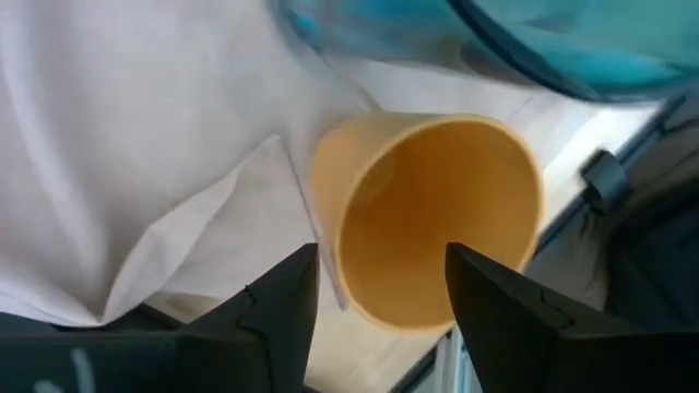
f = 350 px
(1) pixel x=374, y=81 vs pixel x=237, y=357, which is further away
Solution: pixel x=374, y=81
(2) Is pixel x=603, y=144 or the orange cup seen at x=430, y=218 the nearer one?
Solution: orange cup seen at x=430, y=218
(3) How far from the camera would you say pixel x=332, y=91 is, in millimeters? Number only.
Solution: 193
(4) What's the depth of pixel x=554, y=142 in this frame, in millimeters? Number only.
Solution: 261
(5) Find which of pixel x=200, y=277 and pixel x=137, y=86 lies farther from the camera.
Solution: pixel x=200, y=277
